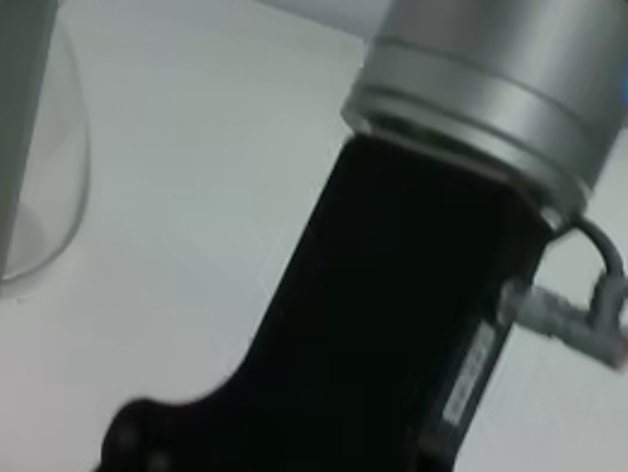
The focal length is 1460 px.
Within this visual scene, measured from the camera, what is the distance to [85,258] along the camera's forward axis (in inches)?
22.56

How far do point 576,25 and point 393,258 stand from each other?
0.06m

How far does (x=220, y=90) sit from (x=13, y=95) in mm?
431

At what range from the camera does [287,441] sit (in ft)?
0.92

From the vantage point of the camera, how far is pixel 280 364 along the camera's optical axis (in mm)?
284

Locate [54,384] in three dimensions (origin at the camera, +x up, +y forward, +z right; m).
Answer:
(-0.049, 0.494, -0.086)

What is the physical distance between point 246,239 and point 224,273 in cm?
3.4

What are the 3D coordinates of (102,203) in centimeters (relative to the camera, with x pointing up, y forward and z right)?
(1.4, 61.8, -8.9)

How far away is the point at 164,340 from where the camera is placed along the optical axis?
535 mm

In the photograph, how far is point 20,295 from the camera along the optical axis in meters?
0.54

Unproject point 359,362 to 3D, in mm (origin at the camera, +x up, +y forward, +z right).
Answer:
(-24, 279, 9)

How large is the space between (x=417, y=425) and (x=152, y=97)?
483mm

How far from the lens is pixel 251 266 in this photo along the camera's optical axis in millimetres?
600

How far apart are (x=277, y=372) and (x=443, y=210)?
0.04m

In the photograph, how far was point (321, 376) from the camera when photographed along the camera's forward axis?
0.28 m

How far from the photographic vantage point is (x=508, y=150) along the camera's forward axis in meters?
0.27

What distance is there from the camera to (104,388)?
0.50 metres
